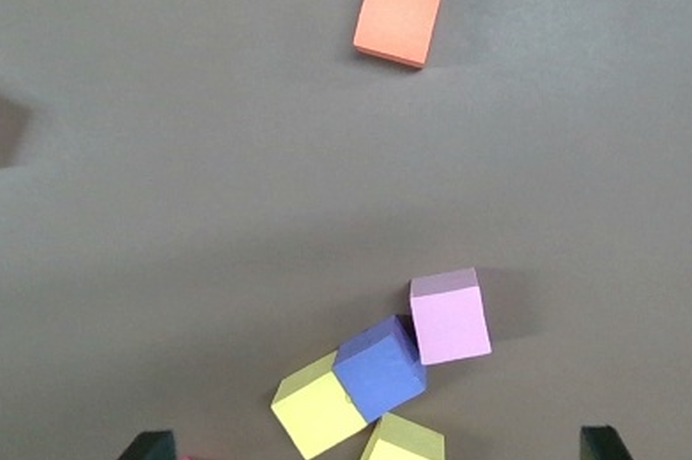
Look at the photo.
Looking at the pink block at (446, 303), how wide is it (centimetres)? Number only.
5.7
Estimate how far from the lens the pink block at (446, 303) is. Measure in centimetres. Number only.
57.8
